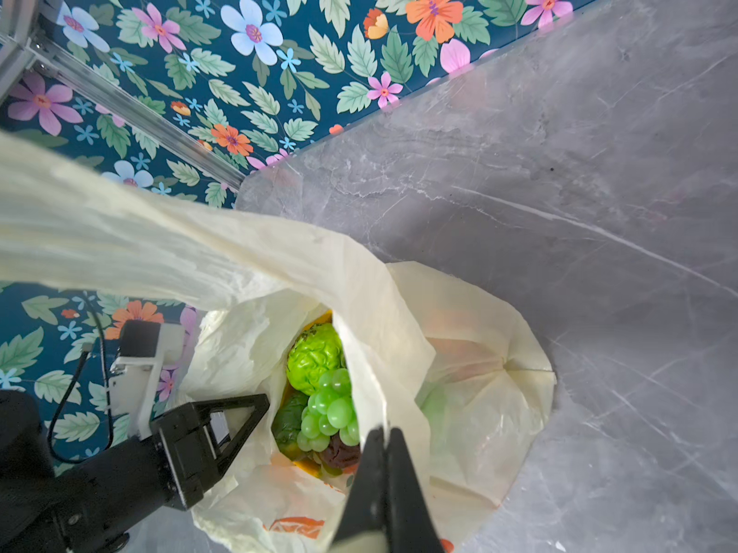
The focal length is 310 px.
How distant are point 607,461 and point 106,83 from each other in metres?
0.909

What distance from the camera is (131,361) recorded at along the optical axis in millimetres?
270

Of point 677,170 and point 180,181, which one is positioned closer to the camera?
point 677,170

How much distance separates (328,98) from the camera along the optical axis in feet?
1.741

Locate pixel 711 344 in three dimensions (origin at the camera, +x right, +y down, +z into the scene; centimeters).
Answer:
(22.2, 4.1, 19.5)

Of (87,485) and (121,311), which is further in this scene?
(121,311)

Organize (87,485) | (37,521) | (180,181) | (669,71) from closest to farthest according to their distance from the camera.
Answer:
(37,521) → (87,485) → (669,71) → (180,181)

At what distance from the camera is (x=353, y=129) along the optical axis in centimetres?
54.1

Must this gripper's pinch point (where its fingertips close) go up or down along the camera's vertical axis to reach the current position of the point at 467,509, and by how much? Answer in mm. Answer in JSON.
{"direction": "down", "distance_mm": 121}

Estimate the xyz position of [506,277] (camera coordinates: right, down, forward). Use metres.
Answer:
(0.131, 0.001, 0.290)

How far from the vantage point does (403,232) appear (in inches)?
15.31

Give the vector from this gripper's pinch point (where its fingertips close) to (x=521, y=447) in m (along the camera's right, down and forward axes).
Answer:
(0.114, 0.074, 0.141)

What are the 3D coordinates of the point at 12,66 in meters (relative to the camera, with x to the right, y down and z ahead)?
(-0.574, -0.316, 0.510)

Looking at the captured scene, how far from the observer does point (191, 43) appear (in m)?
0.492

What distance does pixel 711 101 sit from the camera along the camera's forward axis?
23.8 centimetres

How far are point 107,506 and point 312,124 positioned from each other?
0.565 metres

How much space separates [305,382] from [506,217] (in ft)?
0.827

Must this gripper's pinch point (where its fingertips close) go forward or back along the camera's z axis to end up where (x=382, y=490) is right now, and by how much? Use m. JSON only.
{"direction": "back", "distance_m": 0.022}

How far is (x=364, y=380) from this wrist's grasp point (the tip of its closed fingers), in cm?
1.9

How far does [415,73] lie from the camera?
0.455 metres

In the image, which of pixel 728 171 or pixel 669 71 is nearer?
pixel 728 171

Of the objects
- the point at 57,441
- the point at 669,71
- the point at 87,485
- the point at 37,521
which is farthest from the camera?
the point at 57,441

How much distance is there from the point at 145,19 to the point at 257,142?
0.790 ft

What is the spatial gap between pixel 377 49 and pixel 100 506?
0.535 metres

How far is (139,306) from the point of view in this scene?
653 mm

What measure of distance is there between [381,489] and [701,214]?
0.295 m

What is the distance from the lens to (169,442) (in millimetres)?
242
